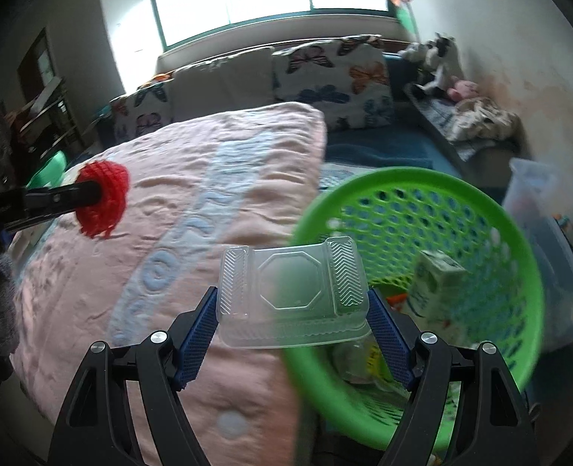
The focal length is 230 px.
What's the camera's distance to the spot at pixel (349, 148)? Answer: 0.845 metres
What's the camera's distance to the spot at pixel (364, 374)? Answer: 0.251 metres
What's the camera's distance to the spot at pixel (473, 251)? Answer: 0.220 metres
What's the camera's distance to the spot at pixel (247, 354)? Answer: 0.145 metres
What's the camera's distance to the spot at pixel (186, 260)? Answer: 0.214 metres
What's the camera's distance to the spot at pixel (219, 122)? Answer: 0.445 metres
